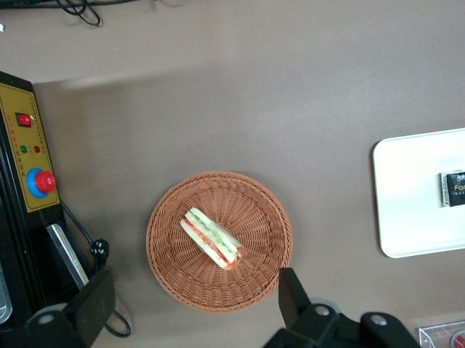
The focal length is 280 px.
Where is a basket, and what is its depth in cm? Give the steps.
Location: (171, 272)
Opposite edges: (146, 242), (293, 242)
Apparent size = 293 - 146 = 147 px
Real size ≈ 29.4 cm
Distance from the camera = focal length · real size / apparent size = 280 · 29.4 / 147 = 56.0 cm
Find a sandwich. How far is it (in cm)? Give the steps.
Location: (213, 237)
Opposite edges: (201, 248), (221, 227)
Apparent size = √((221 - 201)² + (248 - 227)²) = 29 px
Real size ≈ 5.4 cm
Distance from the camera = focal length · real size / apparent size = 280 · 5.4 / 29 = 52.1 cm
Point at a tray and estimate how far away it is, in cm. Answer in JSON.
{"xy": [407, 203], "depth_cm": 61.6}
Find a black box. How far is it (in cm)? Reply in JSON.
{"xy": [453, 189], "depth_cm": 59.9}
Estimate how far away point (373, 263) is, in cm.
62.9
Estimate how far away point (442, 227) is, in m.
0.623
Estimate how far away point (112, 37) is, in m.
0.576
